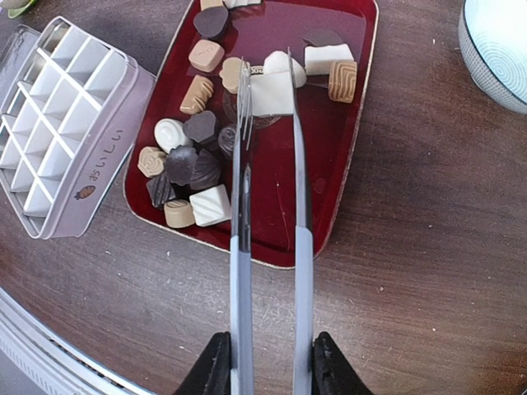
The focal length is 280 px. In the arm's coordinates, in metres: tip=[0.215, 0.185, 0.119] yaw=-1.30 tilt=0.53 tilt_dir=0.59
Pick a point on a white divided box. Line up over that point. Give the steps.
White divided box: pixel (76, 103)
Where the gripper would land: (271, 345)
Offset right in the image ≈ -0.176 m
Offset up in the image ≈ 0.144 m
Image right, in the arm's axes = (cos(yaw), sin(yaw)) = (cos(-1.30), sin(-1.30)) = (0.267, -0.964)
Image up, in the arm's axes = (-sin(yaw), cos(yaw)) = (0.964, 0.267)
Move = offset right * image right + offset up * image up = -0.176 * (0.267, -0.964) + 0.144 * (0.964, 0.267) = (0.092, 0.208) m
Target = tip + move = (0.215, 0.185) + (0.092, 0.208) = (0.307, 0.393) m
Length of the move = sqrt(0.092^2 + 0.208^2) = 0.227 m
Lined up before moving (within 0.02 m)? 0.227 >= 0.02, so no
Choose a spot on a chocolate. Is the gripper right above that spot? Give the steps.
Chocolate: pixel (211, 20)
Where the gripper would land: (271, 345)
Offset right in the image ≈ -0.064 m
Offset up in the image ≈ 0.215 m
Image right, in the arm's axes = (cos(yaw), sin(yaw)) = (cos(-1.30), sin(-1.30)) = (0.267, -0.964)
Image up, in the arm's axes = (-sin(yaw), cos(yaw)) = (0.964, 0.267)
Move = offset right * image right + offset up * image up = -0.064 * (0.267, -0.964) + 0.215 * (0.964, 0.267) = (0.190, 0.119) m
Target = tip + move = (0.215, 0.185) + (0.190, 0.119) = (0.405, 0.304) m
Length of the move = sqrt(0.190^2 + 0.119^2) = 0.224 m
Lined up (within 0.02 m)? 0.224 >= 0.02, so no
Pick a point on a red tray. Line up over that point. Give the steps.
Red tray: pixel (272, 26)
Where the gripper would land: (271, 345)
Offset right in the image ≈ -0.014 m
Offset up in the image ≈ 0.215 m
Image right, in the arm's axes = (cos(yaw), sin(yaw)) = (cos(-1.30), sin(-1.30)) = (0.267, -0.964)
Image up, in the arm's axes = (-sin(yaw), cos(yaw)) = (0.964, 0.267)
Move = offset right * image right + offset up * image up = -0.014 * (0.267, -0.964) + 0.215 * (0.964, 0.267) = (0.204, 0.071) m
Target = tip + move = (0.215, 0.185) + (0.204, 0.071) = (0.419, 0.256) m
Length of the move = sqrt(0.204^2 + 0.071^2) = 0.216 m
Lined up before moving (within 0.02 m)? 0.216 >= 0.02, so no
